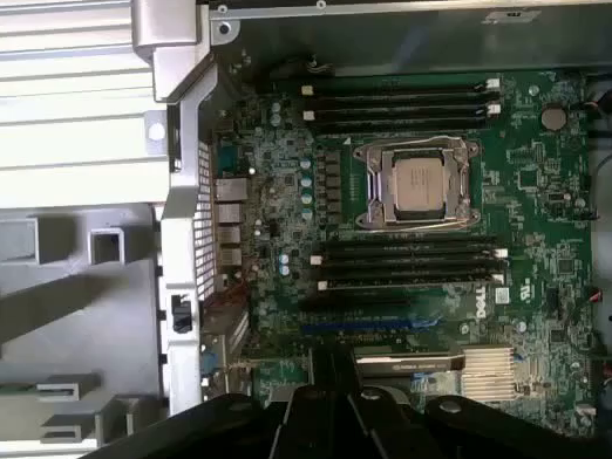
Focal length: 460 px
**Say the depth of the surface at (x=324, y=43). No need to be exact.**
30 centimetres

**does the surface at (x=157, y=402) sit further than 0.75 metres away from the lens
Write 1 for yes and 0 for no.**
0

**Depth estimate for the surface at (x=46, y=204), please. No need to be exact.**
41 centimetres

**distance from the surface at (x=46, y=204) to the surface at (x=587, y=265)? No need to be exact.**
47 centimetres

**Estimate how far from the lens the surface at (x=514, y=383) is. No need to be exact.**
39 centimetres

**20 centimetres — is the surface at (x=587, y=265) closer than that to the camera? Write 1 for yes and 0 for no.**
0

